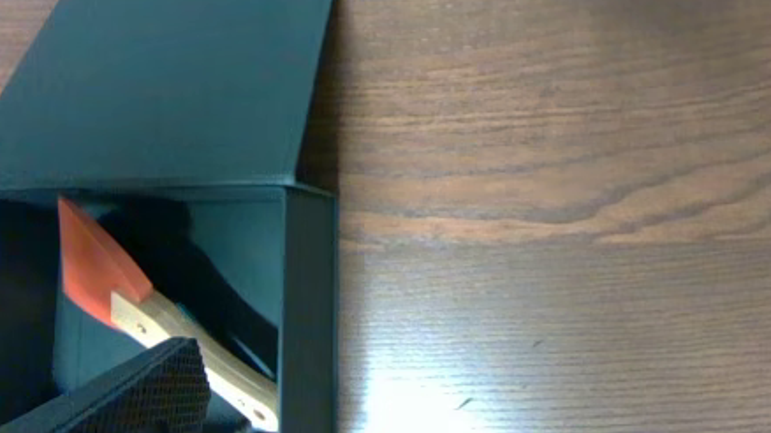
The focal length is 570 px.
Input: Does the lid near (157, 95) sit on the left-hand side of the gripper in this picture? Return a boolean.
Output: True
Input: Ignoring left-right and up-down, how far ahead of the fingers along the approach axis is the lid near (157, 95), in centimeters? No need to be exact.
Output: 26cm
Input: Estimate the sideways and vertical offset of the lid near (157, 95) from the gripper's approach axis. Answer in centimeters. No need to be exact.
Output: 19cm left, then 3cm down
